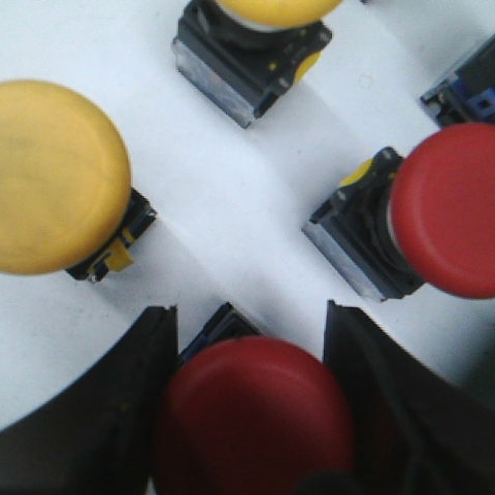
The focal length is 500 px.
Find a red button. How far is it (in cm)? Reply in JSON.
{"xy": [253, 413], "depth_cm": 9.6}
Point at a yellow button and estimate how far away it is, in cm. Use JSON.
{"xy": [26, 175], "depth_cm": 9.6}
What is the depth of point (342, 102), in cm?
18.7
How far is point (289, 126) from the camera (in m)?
0.18
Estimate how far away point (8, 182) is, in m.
0.10
